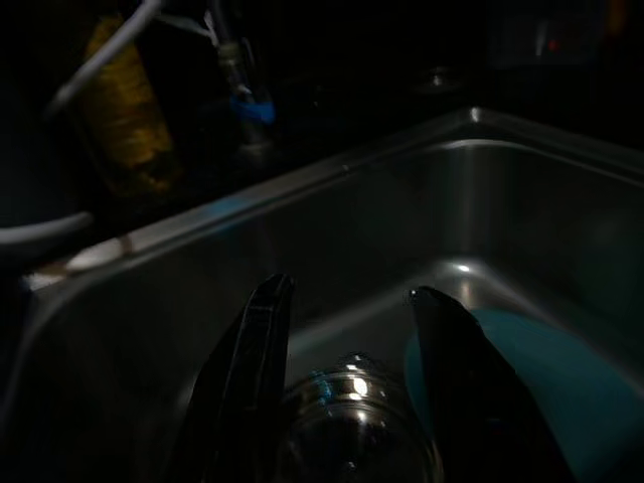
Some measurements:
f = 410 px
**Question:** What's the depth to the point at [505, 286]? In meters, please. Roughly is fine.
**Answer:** About 0.48 meters.

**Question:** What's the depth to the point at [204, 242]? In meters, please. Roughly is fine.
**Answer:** About 0.39 meters.

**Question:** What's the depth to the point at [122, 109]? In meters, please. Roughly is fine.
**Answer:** About 0.38 meters.

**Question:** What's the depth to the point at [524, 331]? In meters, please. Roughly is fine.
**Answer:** About 0.44 meters.

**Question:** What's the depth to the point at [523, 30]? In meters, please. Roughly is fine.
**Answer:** About 0.50 meters.

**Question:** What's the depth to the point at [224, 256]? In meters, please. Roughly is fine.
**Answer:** About 0.40 meters.

